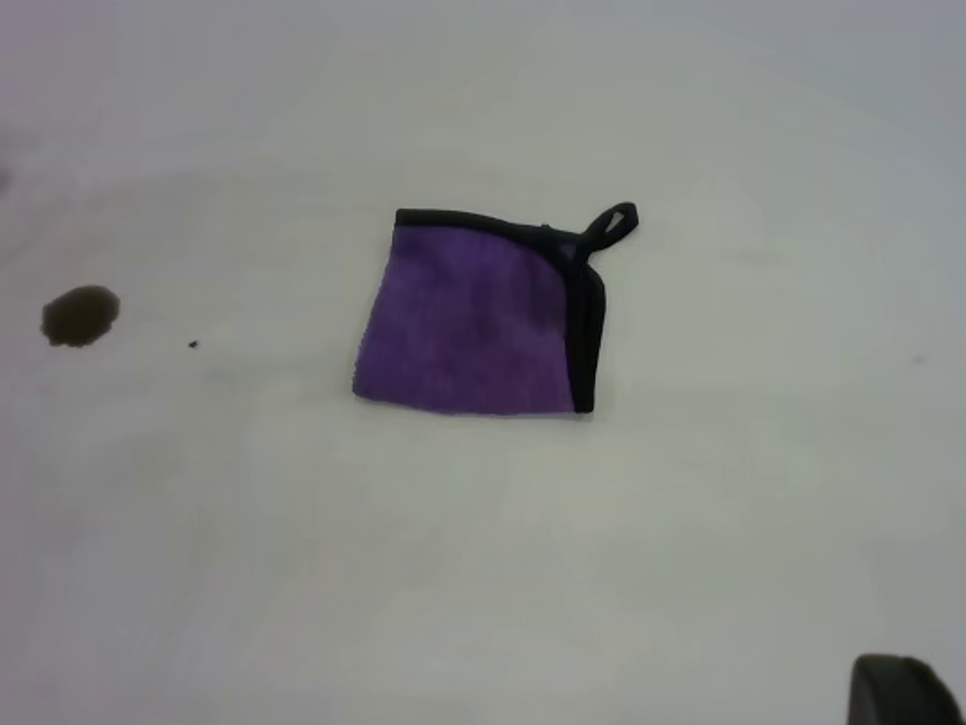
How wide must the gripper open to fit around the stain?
Approximately 1.5 inches.
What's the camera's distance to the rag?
Approximately 21.8 inches.
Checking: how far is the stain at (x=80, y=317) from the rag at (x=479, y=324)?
Approximately 8.1 inches.
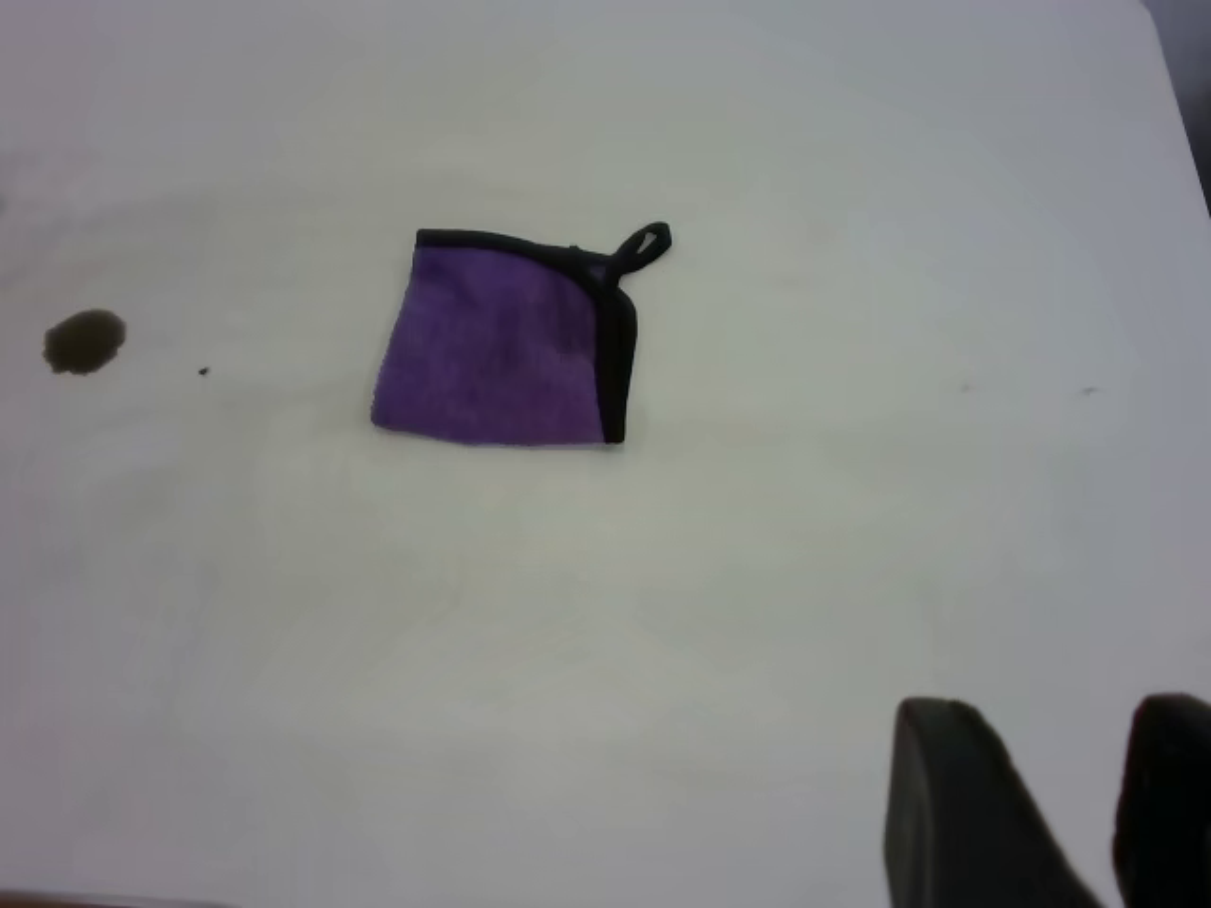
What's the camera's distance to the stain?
Approximately 22.4 inches.
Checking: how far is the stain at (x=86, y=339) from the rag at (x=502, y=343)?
Approximately 8.1 inches.
